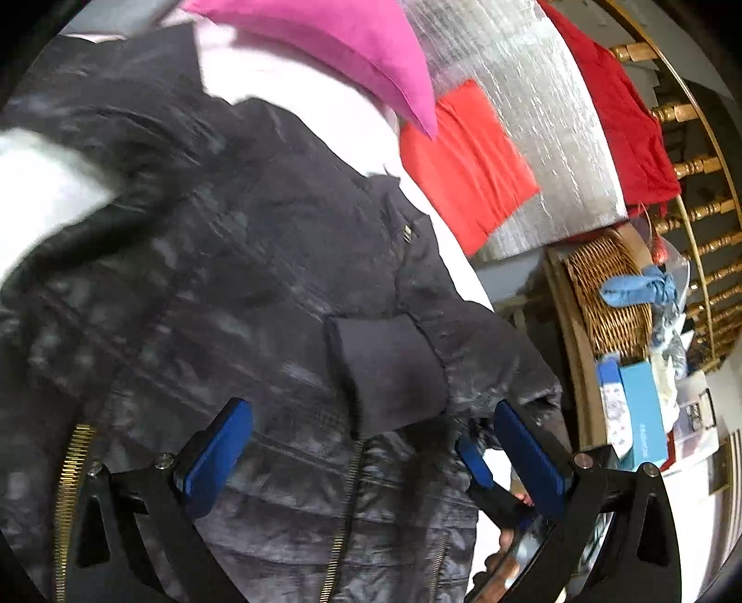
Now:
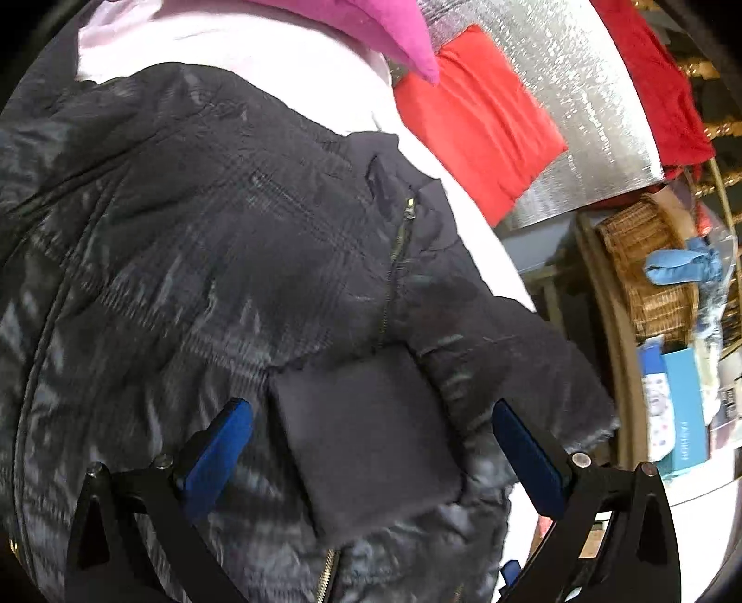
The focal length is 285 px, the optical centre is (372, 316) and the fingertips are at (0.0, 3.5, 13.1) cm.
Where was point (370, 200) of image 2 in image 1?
[383, 226]
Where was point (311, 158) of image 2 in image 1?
[350, 192]
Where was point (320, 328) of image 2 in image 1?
[357, 298]
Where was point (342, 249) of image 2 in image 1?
[368, 255]
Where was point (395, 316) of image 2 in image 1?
[400, 303]
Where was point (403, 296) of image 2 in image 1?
[404, 293]
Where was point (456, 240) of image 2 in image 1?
[438, 260]
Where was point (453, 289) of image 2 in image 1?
[436, 294]
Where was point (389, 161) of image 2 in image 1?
[394, 198]
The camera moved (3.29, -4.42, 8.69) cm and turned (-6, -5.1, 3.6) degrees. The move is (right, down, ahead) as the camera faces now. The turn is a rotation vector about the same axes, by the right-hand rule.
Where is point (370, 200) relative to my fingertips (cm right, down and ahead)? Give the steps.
In image 1: (383, 226)
Lens distortion: small
Corrected for the turn = (383, 226) rotated by (6, 5.1, -3.6) degrees = (403, 190)
Disparity in x = 403 − 370 = 33 px
Pixels from centre = 403 − 372 = 31 px
Depth = (focal length × move right − pixels from centre × move ahead) / disparity = (285 × 3.29 − 31 × 8.69) / 33 = (937.65 − 269.39) / 33 = 668.26 / 33 = 20.3 cm
Right of the camera ≈ -0.1 cm
Down from the camera ≈ -8.8 cm
Offset = (right, down, depth) − fingertips = (-0.1, -8.8, 20.3) − (0.0, 3.5, 13.1) = (-0.1, -12.3, 7.2) cm
Between the fingers? no
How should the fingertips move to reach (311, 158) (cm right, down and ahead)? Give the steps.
In image 1: (350, 192)
Lens distortion: too large to triangulate
Depth by eye ≈ 17.0 cm
Right of the camera ≈ -4.1 cm
Down from the camera ≈ -10.8 cm
Offset = (right, down, depth) − fingertips = (-4.1, -10.8, 17.0) − (0.0, 3.5, 13.1) = (-4.1, -14.3, 3.9) cm
Between the fingers? no
